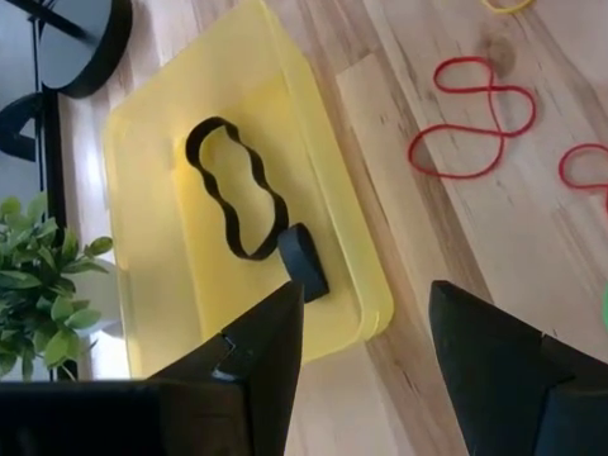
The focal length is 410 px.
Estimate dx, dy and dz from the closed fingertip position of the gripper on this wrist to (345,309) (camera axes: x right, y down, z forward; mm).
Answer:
(10, 36, 174)

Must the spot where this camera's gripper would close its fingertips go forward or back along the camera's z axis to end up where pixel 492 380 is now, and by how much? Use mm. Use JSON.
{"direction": "back", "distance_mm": 38}

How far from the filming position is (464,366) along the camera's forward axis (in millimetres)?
81

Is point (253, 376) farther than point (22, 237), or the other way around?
point (22, 237)

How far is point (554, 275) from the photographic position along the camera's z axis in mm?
215

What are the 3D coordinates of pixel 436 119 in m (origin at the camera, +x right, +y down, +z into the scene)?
(0.089, -0.073, 0.270)

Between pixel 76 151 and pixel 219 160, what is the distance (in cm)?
24.4

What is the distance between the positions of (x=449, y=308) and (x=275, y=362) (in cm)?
4.0

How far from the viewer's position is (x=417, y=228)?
0.868ft

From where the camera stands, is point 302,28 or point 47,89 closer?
point 302,28

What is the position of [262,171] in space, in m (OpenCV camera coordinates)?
(-0.033, -0.046, 0.343)

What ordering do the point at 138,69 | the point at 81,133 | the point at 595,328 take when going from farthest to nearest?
the point at 81,133, the point at 138,69, the point at 595,328

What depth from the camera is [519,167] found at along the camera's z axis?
0.772 feet

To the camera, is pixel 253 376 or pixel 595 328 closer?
pixel 253 376

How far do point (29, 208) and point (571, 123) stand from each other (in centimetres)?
39.7

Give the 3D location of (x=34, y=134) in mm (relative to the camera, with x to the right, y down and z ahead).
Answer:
(-334, -116, 538)

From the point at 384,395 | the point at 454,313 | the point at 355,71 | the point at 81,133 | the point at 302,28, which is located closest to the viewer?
the point at 454,313

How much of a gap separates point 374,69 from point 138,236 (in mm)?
234

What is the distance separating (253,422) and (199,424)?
0.021m

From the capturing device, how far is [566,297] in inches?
8.26

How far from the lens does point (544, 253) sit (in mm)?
220

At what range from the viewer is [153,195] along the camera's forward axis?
37.9 cm

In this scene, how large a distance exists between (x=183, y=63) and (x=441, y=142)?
21.2 centimetres

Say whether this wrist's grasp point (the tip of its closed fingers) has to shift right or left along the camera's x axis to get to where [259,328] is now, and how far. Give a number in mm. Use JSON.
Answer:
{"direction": "left", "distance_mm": 27}

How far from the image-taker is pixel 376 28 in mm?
310

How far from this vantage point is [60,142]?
538 millimetres

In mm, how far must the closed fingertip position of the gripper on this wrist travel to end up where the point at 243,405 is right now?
58
